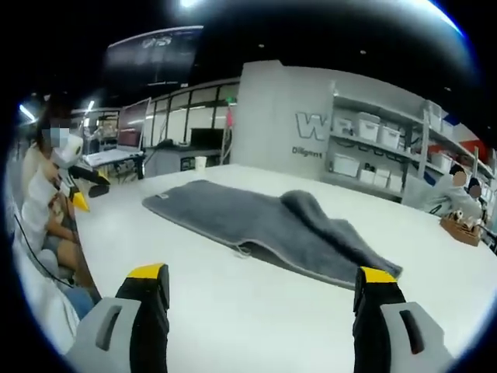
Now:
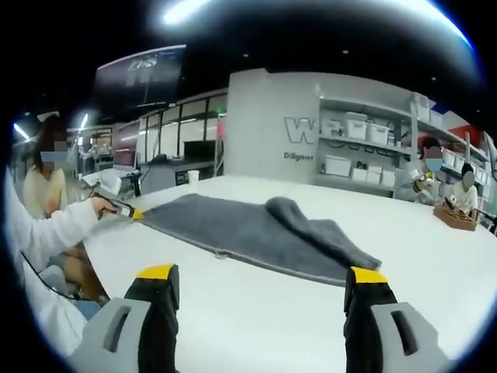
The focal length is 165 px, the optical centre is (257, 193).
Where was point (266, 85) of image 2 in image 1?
[280, 78]
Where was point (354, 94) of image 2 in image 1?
[368, 95]
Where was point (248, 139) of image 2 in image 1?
[257, 130]
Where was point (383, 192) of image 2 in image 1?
[390, 196]
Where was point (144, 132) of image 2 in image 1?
[152, 116]
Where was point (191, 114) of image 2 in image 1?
[200, 101]
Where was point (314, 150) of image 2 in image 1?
[323, 147]
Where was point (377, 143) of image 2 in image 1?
[387, 146]
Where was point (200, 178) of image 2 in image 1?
[207, 165]
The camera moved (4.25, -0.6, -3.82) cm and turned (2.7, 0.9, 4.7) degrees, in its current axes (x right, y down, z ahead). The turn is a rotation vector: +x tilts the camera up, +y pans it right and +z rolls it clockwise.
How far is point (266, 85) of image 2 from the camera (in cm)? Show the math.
Same point in image 1: (280, 78)
Lens distortion: too large to triangulate
Estimated depth ≈ 253.1 cm
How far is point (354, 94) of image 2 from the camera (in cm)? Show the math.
Same point in image 1: (368, 95)
Lens distortion: too large to triangulate
Estimated depth ≈ 210.1 cm
